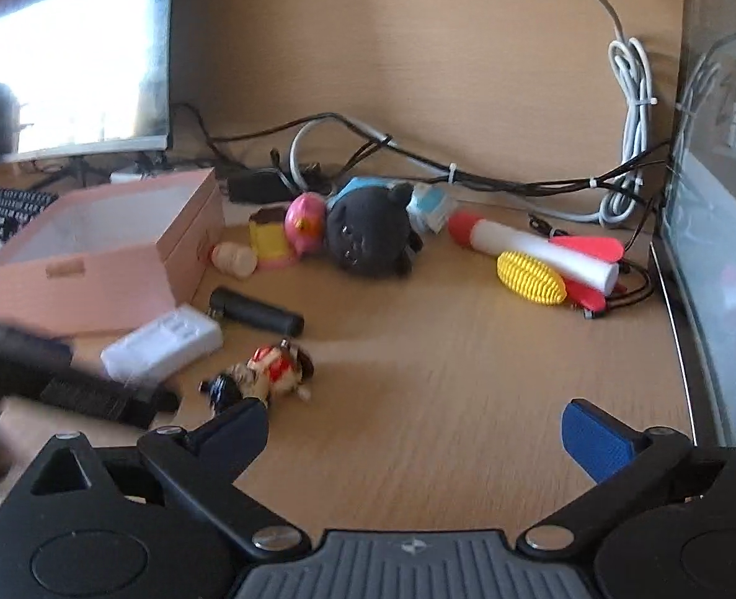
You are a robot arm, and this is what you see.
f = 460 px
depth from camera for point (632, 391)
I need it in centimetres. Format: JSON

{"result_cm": 24.9}

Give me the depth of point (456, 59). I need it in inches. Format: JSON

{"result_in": 17.4}

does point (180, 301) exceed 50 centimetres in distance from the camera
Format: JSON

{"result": false}

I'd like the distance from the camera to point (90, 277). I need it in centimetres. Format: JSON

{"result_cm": 29.8}

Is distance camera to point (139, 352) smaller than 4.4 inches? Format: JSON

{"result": false}

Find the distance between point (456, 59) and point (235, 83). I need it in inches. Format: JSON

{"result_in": 11.8}

